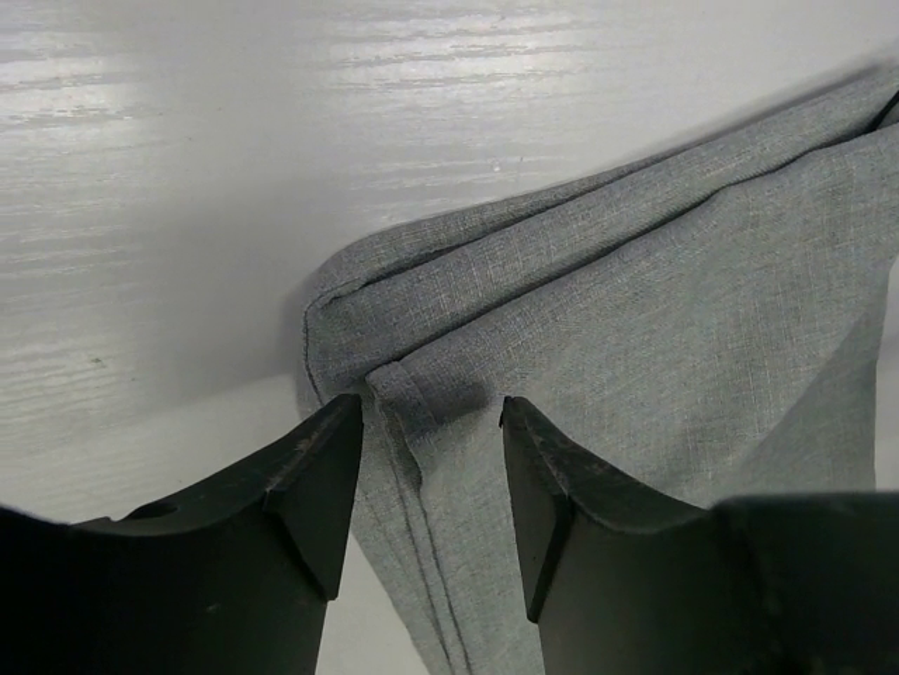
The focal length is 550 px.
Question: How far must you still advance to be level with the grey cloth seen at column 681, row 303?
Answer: 0.056 metres.

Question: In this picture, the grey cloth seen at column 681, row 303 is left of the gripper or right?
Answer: Pretty sure it's right.

